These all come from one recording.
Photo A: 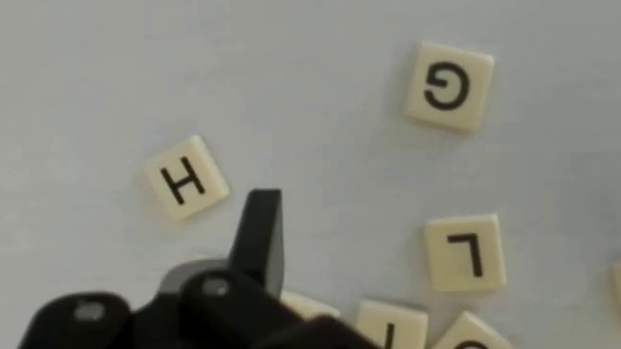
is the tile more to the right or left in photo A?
Right

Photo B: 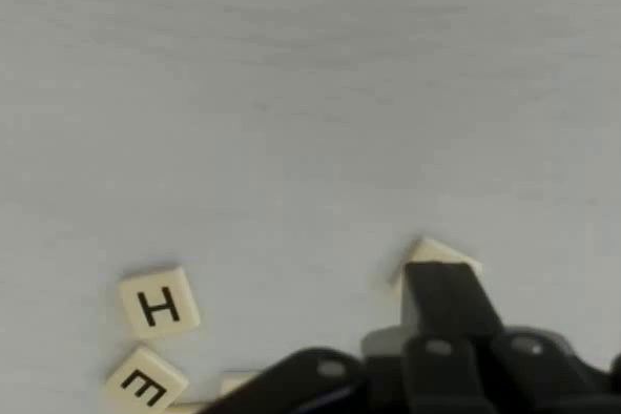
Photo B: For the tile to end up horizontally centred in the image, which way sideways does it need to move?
Right

